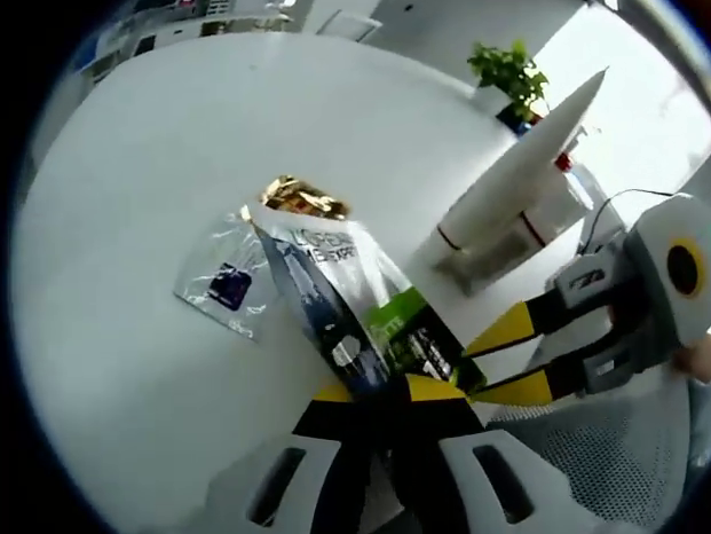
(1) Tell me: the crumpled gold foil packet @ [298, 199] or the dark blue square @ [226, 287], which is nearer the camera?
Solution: dark blue square
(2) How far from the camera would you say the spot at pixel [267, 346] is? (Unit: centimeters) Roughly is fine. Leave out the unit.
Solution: 12
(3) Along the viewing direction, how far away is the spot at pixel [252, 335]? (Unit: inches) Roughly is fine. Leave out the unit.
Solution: 5
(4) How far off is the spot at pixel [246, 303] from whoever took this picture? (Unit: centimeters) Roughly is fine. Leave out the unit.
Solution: 13
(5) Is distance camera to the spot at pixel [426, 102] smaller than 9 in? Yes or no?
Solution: no
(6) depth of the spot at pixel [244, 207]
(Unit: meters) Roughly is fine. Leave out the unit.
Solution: 0.16
